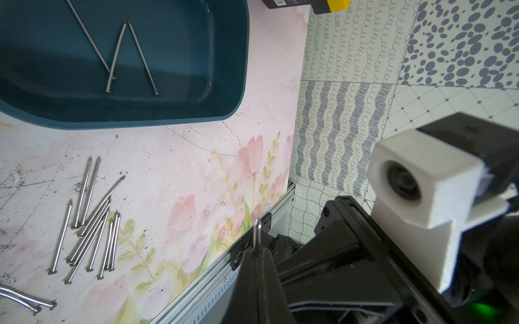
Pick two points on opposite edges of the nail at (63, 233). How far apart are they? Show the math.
Real span ≈ 7.2 cm
Edges: (51, 274), (72, 204)
Apparent span = √((72 - 51)² + (274 - 204)²) = 73 px
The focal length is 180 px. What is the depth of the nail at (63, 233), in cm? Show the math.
Distance from the camera = focal length · real span / apparent span = 180 · 7.2 / 73 = 17.8 cm
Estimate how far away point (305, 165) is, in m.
0.75
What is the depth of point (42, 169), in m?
0.17
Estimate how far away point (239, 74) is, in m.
0.28
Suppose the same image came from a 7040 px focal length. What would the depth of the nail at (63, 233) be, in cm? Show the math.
Distance from the camera = focal length · real span / apparent span = 7040 · 7.2 / 73 = 694.4 cm
